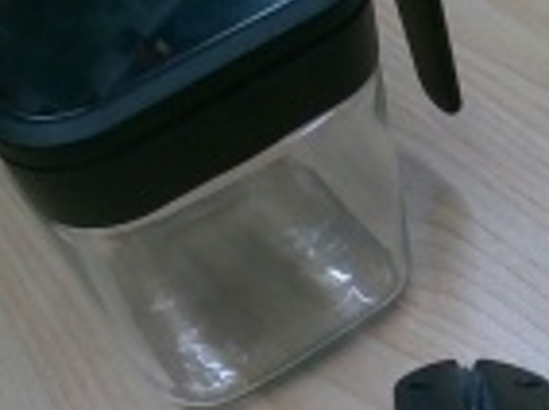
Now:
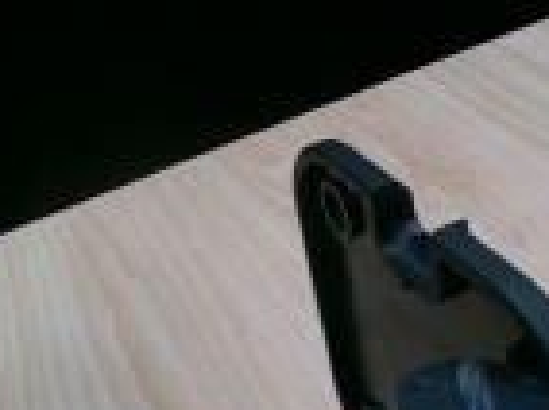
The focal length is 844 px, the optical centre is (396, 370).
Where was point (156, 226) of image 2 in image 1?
out of view
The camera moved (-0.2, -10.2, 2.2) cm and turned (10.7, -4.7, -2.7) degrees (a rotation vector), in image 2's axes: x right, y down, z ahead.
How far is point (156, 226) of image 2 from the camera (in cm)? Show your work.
Match in image 1: out of view, so can't triangulate
Estimated depth ≈ 42.5 cm
